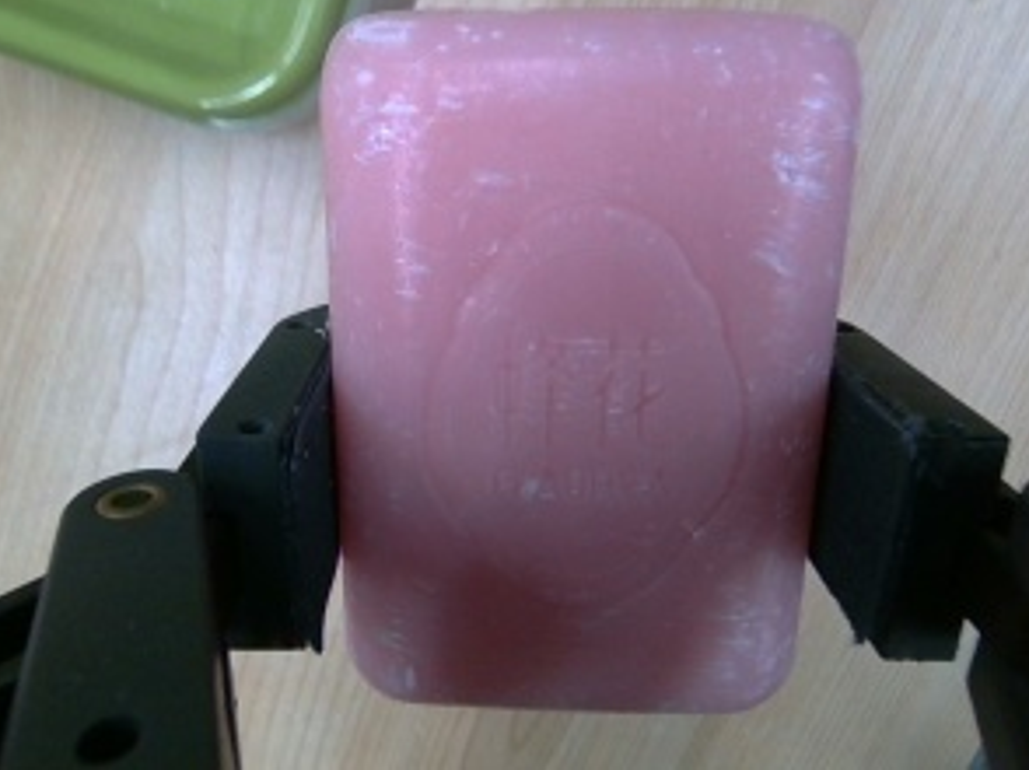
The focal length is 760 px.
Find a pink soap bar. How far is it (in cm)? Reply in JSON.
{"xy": [593, 159], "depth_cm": 6.3}
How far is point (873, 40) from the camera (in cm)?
17.1
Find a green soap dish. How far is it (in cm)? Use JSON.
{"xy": [190, 19], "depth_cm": 15.7}
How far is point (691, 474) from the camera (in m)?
0.070
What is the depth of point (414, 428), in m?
0.069
